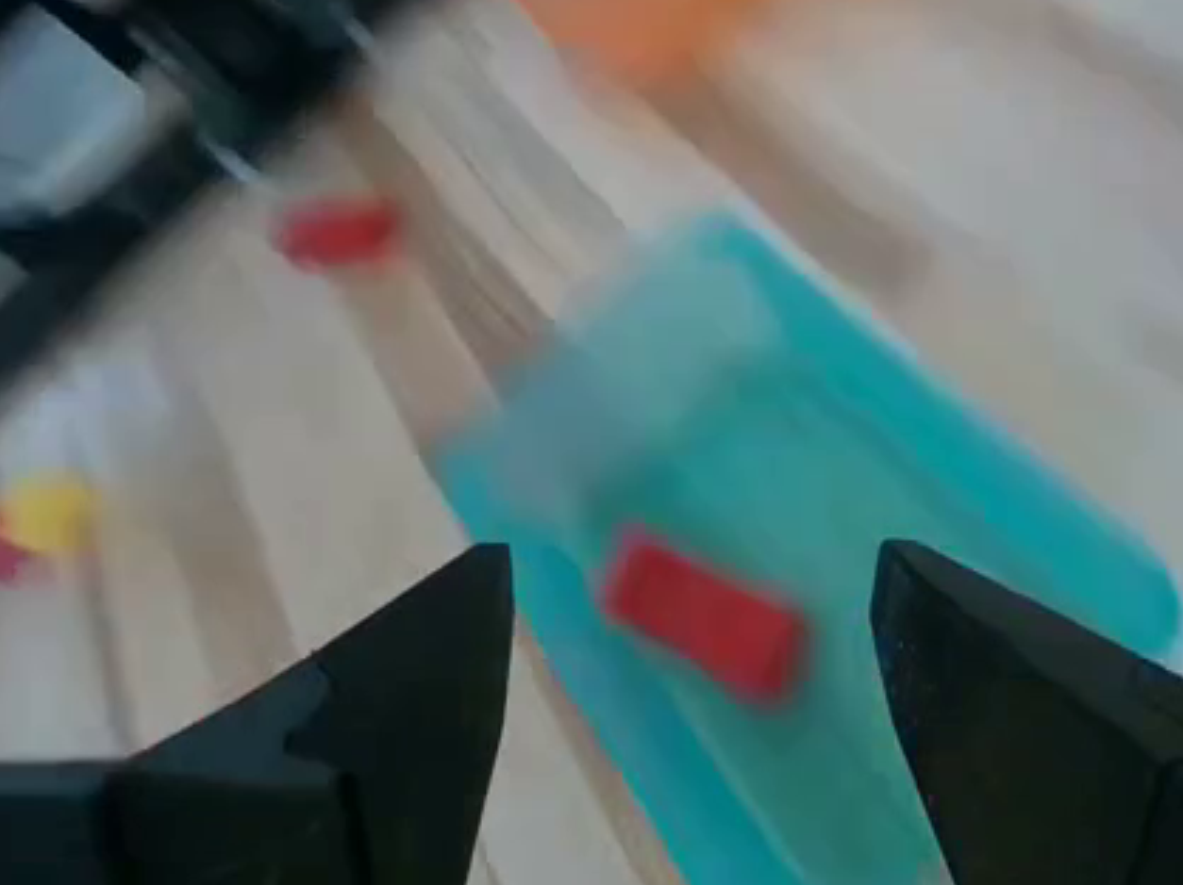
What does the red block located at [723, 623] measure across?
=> 2.8cm
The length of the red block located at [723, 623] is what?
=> 6.6cm or so.
